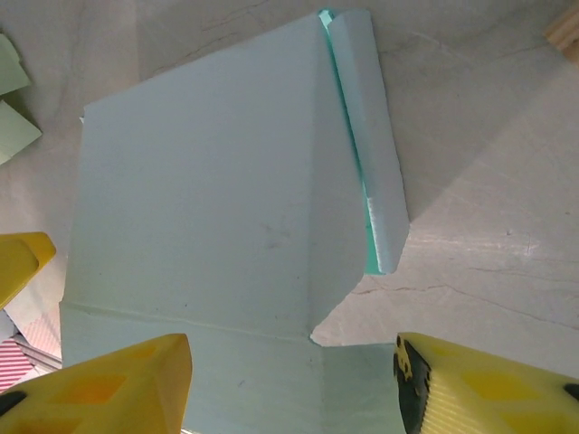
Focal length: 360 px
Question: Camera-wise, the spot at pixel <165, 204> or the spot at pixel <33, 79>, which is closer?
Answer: The spot at pixel <165, 204>

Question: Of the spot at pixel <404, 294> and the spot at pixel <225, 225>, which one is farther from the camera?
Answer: The spot at pixel <404, 294>

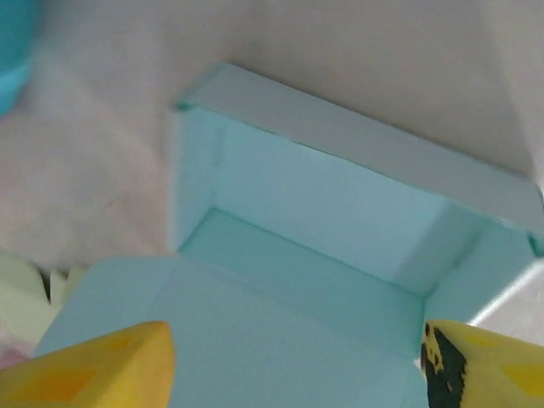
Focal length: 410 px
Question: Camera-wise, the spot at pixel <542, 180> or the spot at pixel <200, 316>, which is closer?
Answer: The spot at pixel <542, 180>

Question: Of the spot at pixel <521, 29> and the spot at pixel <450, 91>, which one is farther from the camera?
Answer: The spot at pixel <450, 91>

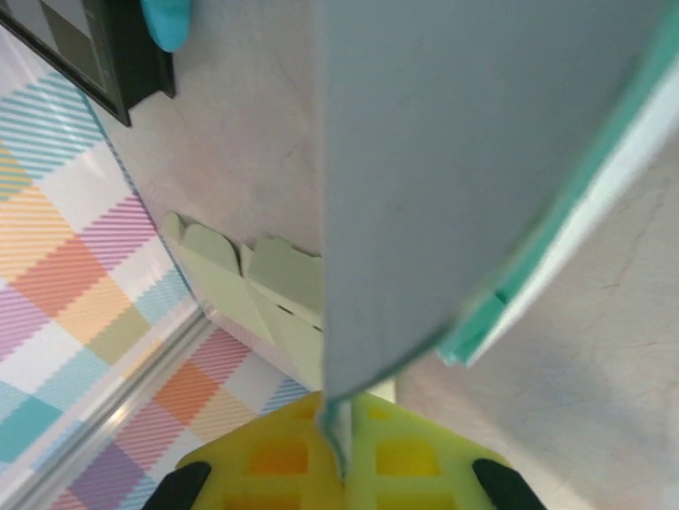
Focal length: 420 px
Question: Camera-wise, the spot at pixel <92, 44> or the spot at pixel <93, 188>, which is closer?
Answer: The spot at pixel <92, 44>

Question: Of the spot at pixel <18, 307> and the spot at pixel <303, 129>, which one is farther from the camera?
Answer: The spot at pixel <18, 307>

